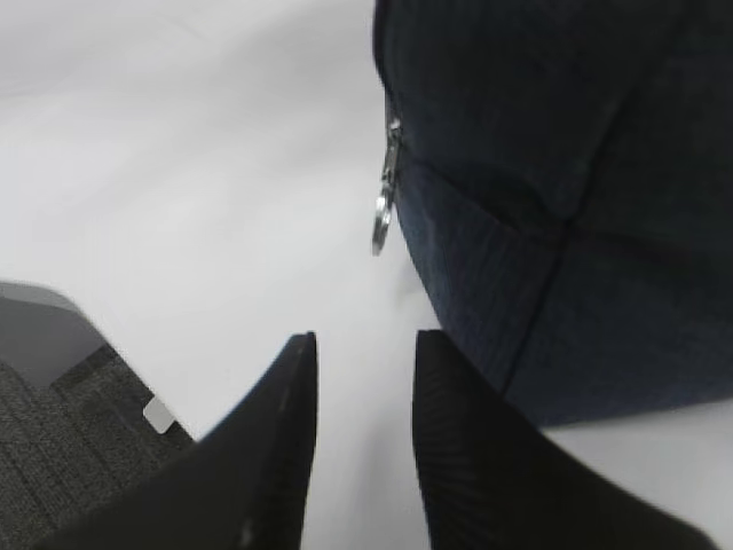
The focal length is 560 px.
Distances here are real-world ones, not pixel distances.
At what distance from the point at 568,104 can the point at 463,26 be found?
0.026m

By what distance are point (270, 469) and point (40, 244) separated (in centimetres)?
26.8

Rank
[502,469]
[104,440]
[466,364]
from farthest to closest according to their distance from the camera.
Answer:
1. [104,440]
2. [466,364]
3. [502,469]

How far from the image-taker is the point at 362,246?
0.271 metres

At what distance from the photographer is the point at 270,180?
0.304 m

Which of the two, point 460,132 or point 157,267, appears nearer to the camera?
point 460,132

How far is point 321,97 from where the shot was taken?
345 millimetres

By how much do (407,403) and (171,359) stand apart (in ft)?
0.336

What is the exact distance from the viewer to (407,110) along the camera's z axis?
0.476ft

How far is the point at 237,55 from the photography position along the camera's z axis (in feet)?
1.252

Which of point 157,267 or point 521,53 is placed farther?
point 157,267

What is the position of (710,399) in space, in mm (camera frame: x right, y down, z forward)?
(119, 51, 198)

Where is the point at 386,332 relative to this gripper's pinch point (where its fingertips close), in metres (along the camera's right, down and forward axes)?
(0.009, 0.008, 0.119)

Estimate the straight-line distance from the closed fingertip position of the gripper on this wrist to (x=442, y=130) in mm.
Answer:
62

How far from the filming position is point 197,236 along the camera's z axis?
0.930 feet

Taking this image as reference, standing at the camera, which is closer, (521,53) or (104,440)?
(521,53)

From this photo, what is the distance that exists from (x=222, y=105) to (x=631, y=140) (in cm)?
28.7

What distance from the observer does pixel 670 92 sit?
9.8cm

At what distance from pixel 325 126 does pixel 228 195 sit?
0.071 metres

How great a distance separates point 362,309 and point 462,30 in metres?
0.154

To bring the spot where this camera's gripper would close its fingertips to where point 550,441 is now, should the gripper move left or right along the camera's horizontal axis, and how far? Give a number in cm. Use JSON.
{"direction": "right", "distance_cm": 2.6}

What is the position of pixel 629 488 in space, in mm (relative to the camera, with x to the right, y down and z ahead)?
(89, 81, 195)

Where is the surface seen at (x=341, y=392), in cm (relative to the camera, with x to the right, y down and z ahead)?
(-1.1, 5.6, 22.6)

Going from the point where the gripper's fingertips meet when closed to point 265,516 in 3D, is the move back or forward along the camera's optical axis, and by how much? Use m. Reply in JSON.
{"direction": "back", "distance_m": 0.057}

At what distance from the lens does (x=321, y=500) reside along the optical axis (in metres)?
0.202

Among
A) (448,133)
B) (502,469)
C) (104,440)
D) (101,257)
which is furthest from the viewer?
(104,440)

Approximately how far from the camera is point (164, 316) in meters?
0.255
